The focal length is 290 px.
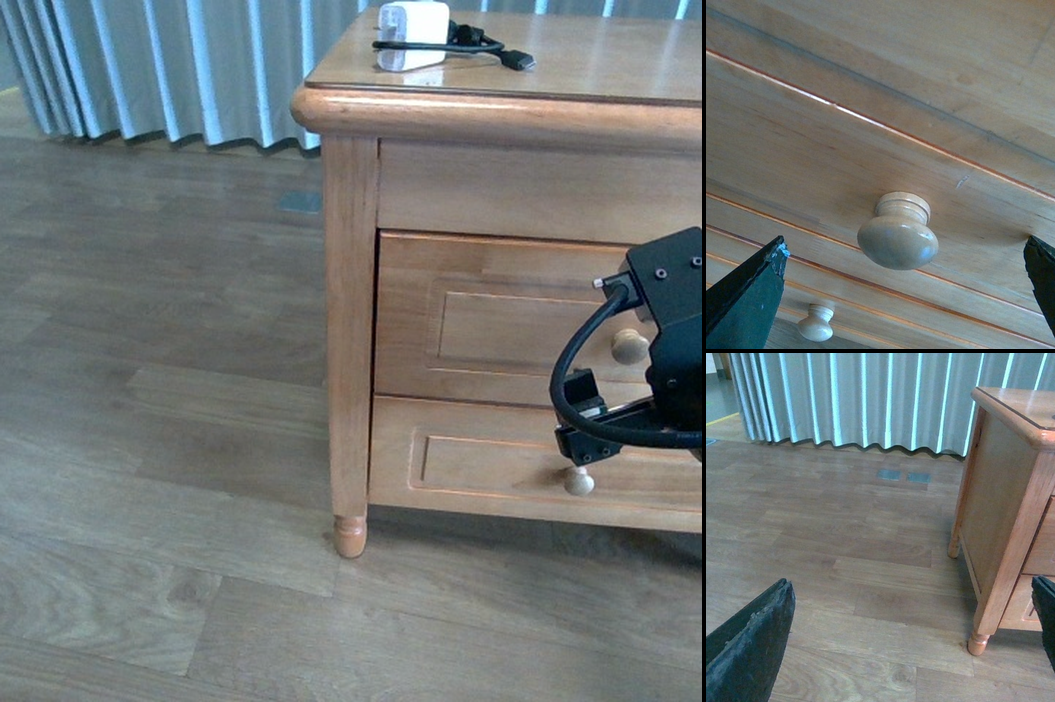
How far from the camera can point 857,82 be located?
2.68 inches

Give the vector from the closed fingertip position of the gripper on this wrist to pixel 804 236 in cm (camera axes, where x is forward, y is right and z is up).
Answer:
(2.7, -4.0, -0.4)

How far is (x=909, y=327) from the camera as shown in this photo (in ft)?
0.63

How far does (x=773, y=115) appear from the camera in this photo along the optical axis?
7.9cm

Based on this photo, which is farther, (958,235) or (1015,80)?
(958,235)

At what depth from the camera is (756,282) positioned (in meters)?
0.08

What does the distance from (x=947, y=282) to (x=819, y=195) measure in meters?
0.07

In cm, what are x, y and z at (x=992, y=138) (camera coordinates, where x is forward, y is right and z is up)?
(7.1, 2.8, 0.9)

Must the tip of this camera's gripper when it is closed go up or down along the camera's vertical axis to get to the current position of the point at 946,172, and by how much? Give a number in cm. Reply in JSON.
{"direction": "up", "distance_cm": 2.4}

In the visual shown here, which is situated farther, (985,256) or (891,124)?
(985,256)

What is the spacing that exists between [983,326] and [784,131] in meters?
0.16

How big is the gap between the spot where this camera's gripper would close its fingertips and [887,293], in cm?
7.0

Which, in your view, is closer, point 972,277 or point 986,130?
point 986,130

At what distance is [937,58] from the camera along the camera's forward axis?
0.200 feet

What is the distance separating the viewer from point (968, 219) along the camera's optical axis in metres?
0.10

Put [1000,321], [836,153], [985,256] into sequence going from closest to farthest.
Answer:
[836,153], [985,256], [1000,321]

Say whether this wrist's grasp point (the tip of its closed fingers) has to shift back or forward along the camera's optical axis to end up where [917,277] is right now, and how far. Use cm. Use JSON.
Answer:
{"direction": "forward", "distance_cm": 3.5}

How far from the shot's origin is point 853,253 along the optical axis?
0.13m

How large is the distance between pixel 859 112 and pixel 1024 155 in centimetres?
4.3

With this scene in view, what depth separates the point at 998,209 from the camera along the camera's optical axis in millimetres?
89

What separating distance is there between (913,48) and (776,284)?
0.255ft

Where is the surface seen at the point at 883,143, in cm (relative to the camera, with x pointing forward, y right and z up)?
(7.9, 0.1, 0.8)

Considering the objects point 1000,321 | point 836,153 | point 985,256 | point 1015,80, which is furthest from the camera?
point 1000,321

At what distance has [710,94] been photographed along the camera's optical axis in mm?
78

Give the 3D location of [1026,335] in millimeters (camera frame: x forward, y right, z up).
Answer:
(164, 83, -92)
